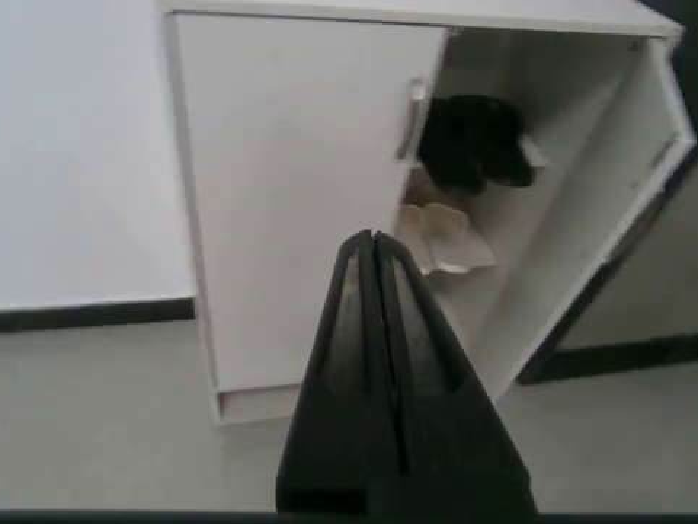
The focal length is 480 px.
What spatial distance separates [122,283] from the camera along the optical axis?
0.974 m

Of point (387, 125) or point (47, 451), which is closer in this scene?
point (387, 125)

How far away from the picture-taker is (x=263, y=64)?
0.421 metres

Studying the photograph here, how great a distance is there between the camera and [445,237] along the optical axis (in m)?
0.823

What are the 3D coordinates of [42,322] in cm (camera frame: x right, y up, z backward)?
(-65.5, -12.9, -99.2)

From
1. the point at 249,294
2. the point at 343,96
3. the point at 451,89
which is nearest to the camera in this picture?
the point at 343,96

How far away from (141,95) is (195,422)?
1.827ft

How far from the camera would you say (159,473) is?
2.475ft

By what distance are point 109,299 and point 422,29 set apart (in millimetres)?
860

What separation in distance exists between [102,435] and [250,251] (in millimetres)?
472

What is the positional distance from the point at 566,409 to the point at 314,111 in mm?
824

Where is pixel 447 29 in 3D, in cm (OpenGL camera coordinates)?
(8.8, 21.0, -43.5)

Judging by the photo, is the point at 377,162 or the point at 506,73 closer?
the point at 377,162

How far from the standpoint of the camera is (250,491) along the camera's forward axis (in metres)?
0.790

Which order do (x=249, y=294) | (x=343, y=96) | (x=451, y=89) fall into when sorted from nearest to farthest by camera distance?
(x=343, y=96) < (x=249, y=294) < (x=451, y=89)

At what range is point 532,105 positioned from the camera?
75.5cm

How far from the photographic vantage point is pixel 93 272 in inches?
37.83

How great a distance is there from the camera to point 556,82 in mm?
730

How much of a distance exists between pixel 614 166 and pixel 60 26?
76.1 centimetres

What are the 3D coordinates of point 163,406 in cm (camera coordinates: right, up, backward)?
(-33.4, -26.0, -84.2)

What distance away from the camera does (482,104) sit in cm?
70.4

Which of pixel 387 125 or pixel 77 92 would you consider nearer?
pixel 387 125

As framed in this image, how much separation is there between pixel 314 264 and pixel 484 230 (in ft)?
1.413
